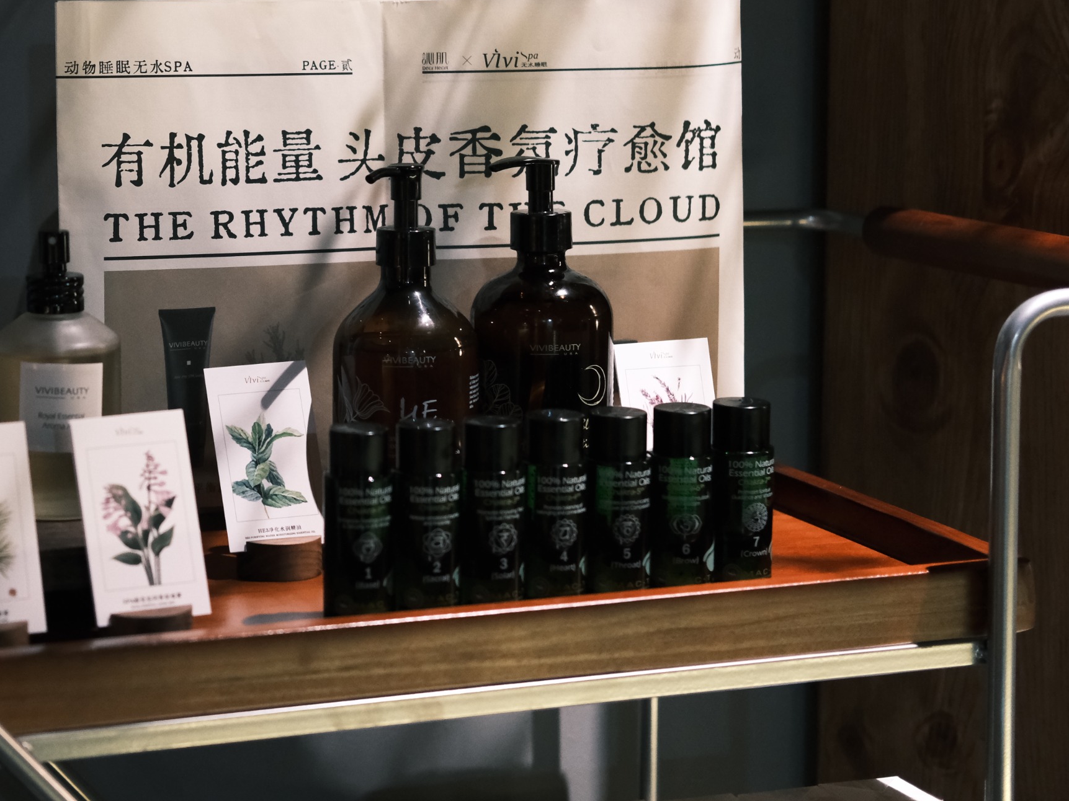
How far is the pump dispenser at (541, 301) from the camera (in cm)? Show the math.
Endpoints: (542, 157), (542, 409)
Physical span ~ 13.3 cm
Span in the image = 409 - 157 = 252 px
Focal length ~ 2740 px
Depth = focal length * physical span / span in the image = 2740 * 13.3 / 252 = 144.6 cm
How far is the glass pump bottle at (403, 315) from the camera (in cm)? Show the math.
Endpoints: (390, 164), (390, 433)
Physical span ~ 13.9 cm
Span in the image = 433 - 164 = 269 px
Depth = focal length * physical span / span in the image = 2740 * 13.9 / 269 = 141.6 cm
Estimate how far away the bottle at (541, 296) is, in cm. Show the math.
Endpoints: (543, 158), (543, 408)
Physical span ~ 13.3 cm
Span in the image = 408 - 158 = 250 px
Depth = focal length * physical span / span in the image = 2740 * 13.3 / 250 = 145.8 cm
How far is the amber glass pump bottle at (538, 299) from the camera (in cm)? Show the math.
Endpoints: (538, 157), (543, 408)
Physical span ~ 13.3 cm
Span in the image = sqrt((543 - 538)**2 + (408 - 157)**2) = 251 px
Depth = focal length * physical span / span in the image = 2740 * 13.3 / 251 = 145.2 cm
